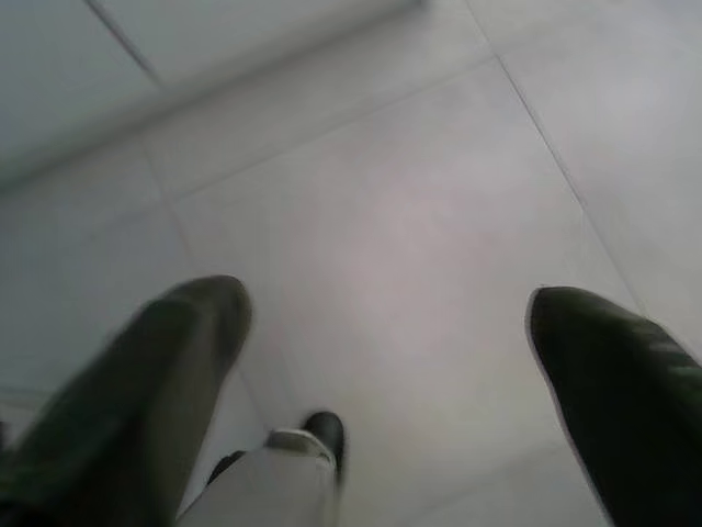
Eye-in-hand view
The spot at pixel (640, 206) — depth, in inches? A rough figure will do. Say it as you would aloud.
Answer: twenty-six inches
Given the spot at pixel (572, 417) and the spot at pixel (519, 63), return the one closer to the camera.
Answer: the spot at pixel (572, 417)
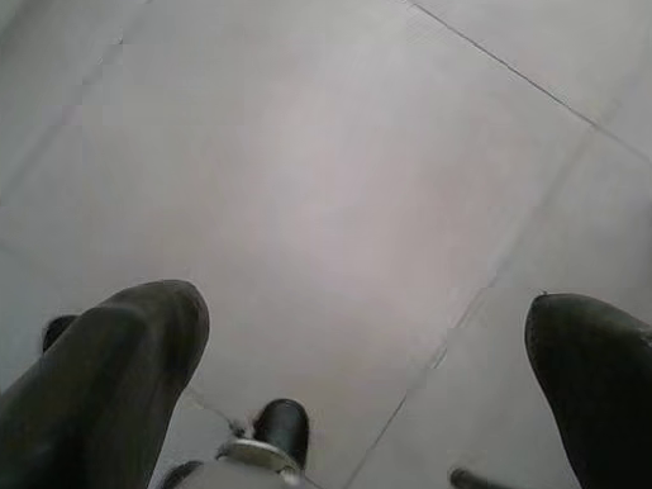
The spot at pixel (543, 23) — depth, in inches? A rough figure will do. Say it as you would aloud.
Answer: twenty-five inches
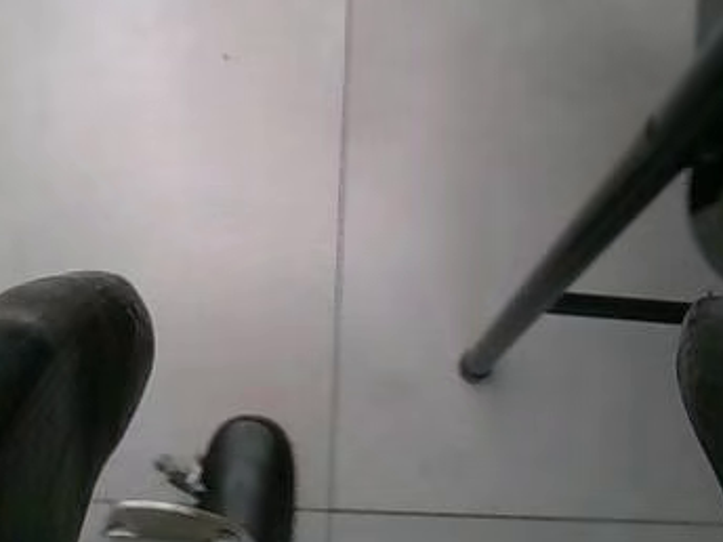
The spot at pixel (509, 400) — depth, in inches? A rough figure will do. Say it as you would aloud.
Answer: twenty-six inches
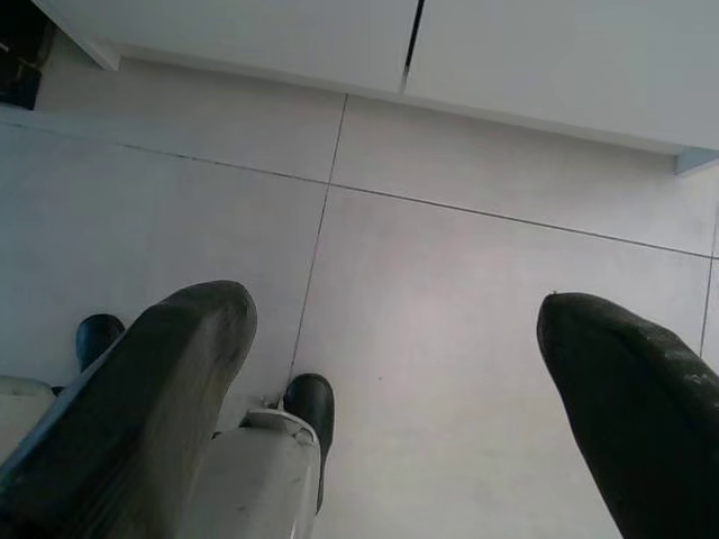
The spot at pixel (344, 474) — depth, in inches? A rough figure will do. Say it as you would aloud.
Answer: twenty-four inches
